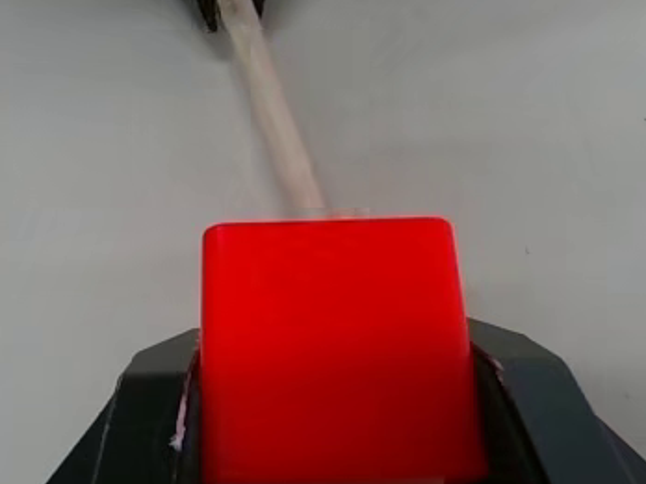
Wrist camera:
Input: Assess if pixel (379, 321) is at a larger distance from the camera than pixel (422, 88). Return a boolean.
Output: False
Input: In three-dimensional space, how far apart are pixel (182, 434) and pixel (164, 356), in centimeters?
Output: 1.6
Input: I want to know how far pixel (309, 99) is from pixel (422, 88). Answer in centimeters.
Output: 1.9
Input: Are the camera and pixel (249, 351) less than 4.5 centimeters apart? Return a boolean.
Output: False
